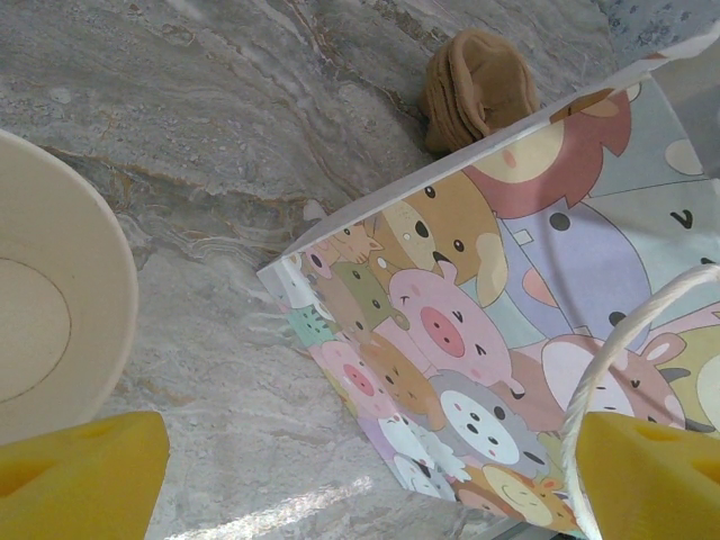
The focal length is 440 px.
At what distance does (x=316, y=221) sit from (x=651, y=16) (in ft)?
2.45

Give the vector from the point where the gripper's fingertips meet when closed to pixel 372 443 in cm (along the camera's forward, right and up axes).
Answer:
(25.1, 0.4, -10.0)

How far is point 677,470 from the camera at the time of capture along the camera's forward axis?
6.5cm

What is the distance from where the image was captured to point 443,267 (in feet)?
0.58

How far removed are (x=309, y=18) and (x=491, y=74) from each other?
0.575 ft

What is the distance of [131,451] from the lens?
8.1 cm

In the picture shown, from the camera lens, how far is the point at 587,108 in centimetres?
11.2

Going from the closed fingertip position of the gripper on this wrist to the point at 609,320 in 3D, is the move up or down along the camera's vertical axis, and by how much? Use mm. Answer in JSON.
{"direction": "up", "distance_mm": 20}

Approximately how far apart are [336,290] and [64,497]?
189 mm

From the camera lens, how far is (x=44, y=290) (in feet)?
0.62

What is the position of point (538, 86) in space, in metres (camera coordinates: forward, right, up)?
(0.562, 0.222, 0.237)

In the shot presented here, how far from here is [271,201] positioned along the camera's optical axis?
0.34 m

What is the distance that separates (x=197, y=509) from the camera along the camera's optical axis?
272 millimetres

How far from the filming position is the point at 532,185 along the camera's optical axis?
13.2 centimetres

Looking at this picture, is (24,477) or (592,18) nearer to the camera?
(24,477)

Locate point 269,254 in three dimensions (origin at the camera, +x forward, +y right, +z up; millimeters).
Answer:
(327, -71, 12)

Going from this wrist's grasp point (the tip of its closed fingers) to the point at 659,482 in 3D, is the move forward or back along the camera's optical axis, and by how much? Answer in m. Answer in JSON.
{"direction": "back", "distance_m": 0.025}

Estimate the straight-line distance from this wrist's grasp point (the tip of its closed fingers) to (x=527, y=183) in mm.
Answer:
87

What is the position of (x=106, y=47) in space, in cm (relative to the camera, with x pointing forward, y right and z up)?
(28.9, -17.2, 14.8)

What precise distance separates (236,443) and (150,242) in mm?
144

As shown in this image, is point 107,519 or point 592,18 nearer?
point 107,519

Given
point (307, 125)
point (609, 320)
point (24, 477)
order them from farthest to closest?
point (307, 125) > point (609, 320) > point (24, 477)

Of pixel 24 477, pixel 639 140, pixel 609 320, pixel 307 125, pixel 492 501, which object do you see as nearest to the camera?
pixel 24 477

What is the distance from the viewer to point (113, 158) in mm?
280

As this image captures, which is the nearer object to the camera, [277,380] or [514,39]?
[277,380]

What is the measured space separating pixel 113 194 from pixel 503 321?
248 mm

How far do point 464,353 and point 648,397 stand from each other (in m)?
0.07
